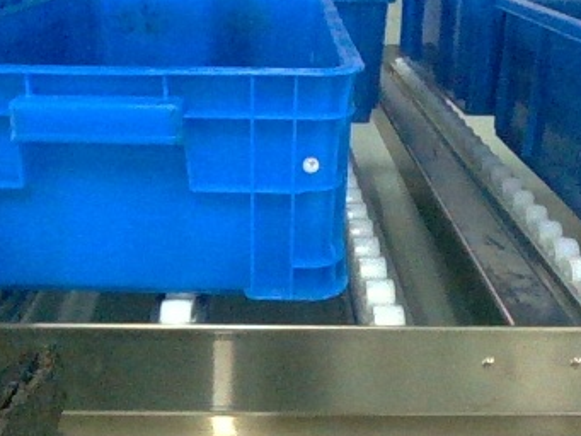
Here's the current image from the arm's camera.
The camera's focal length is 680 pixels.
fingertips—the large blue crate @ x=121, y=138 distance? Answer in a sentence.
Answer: Distance from the claw tips to the large blue crate @ x=121, y=138 is estimated at 32.7 centimetres.
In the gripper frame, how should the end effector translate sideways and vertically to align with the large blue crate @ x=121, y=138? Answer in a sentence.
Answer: To line the gripper up with the large blue crate @ x=121, y=138 in its own frame, it should move 10.6 centimetres left and 9.0 centimetres down.
